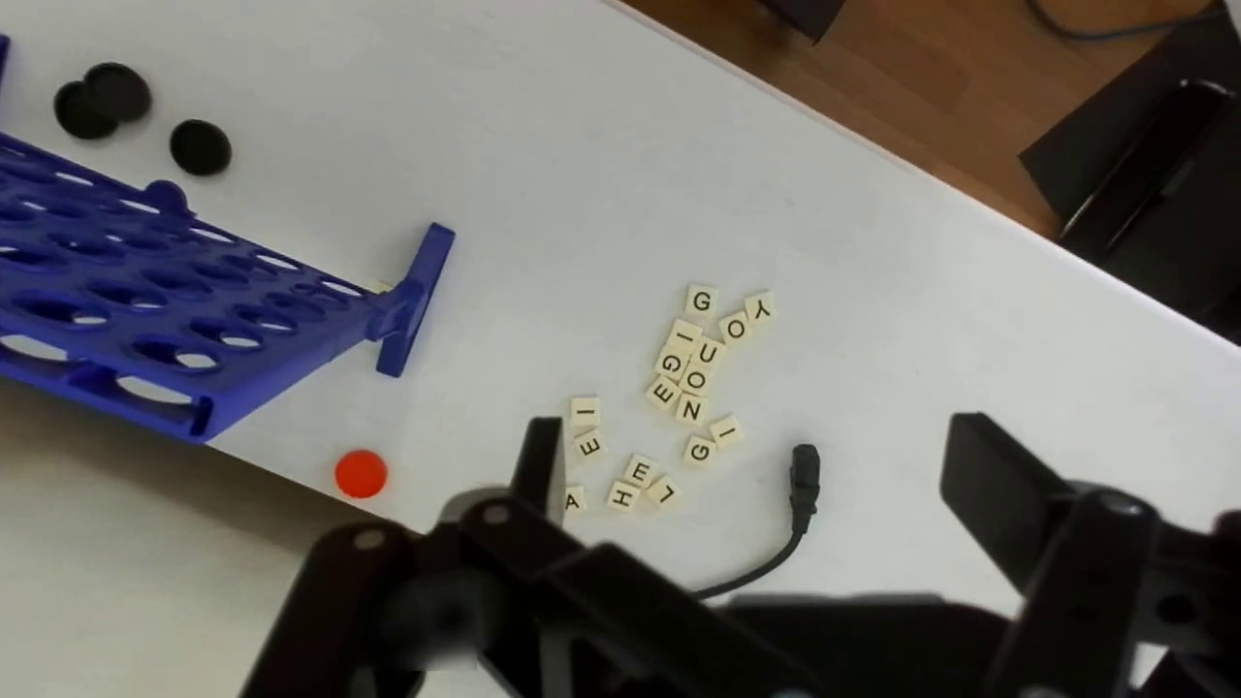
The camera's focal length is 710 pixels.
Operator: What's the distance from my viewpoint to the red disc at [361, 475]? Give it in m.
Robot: approx. 0.469 m
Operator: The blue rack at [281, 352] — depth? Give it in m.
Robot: approx. 0.280 m
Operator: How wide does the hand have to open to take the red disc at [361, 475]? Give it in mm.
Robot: approx. 35 mm
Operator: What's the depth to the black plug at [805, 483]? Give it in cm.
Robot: approx. 46.8 cm
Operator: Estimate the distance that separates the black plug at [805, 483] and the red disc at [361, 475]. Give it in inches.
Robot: approx. 11.5 in
